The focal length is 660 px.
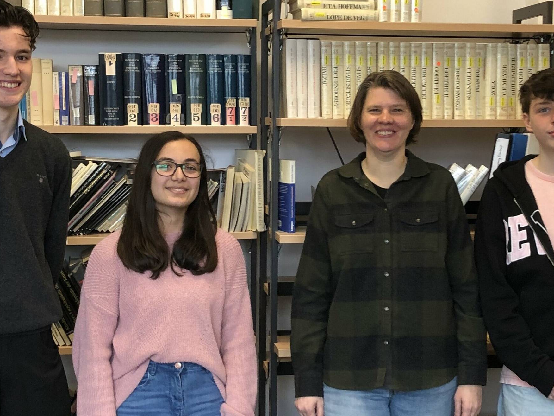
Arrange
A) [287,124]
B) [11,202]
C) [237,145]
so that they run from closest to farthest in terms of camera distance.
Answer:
[11,202] → [287,124] → [237,145]

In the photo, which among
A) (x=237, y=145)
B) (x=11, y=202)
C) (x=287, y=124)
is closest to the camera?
(x=11, y=202)

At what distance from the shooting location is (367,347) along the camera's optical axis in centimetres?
173

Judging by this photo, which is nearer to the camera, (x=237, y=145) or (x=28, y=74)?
(x=28, y=74)

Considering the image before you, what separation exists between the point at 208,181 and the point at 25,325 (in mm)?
981

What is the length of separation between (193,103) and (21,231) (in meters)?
1.00

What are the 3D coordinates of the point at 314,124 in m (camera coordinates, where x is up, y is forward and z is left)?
(0.29, 2.28, -0.13)

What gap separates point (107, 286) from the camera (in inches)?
62.2

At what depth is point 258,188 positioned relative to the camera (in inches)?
94.7

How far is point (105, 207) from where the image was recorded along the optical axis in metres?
2.40

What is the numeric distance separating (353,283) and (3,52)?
40.4 inches

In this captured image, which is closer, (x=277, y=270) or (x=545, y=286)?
(x=545, y=286)

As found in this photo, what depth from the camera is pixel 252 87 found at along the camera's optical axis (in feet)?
8.01

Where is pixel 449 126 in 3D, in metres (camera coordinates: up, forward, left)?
(0.29, 2.37, -0.61)

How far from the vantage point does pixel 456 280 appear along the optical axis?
5.73ft

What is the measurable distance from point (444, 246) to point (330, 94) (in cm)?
82

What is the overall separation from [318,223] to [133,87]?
0.99m

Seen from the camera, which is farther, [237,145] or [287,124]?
[237,145]

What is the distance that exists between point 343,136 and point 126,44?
3.13 feet

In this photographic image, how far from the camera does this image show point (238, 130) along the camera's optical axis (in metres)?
2.40

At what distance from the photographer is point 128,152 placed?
2671 millimetres

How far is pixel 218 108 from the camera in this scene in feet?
7.93

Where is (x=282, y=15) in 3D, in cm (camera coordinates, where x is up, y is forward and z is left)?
(76, 264, -2)
